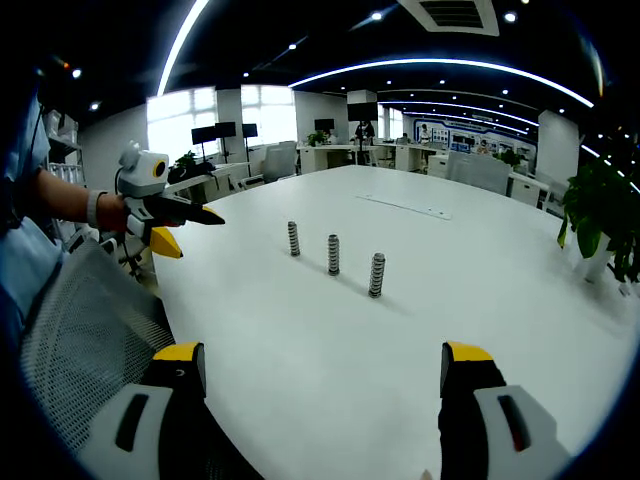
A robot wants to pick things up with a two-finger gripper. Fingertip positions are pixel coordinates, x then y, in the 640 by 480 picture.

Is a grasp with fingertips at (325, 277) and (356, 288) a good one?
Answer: No

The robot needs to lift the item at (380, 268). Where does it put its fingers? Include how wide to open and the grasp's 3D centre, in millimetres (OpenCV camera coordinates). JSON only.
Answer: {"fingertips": [[353, 277], [399, 275]], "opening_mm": 59, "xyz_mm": [64, 37, 248]}

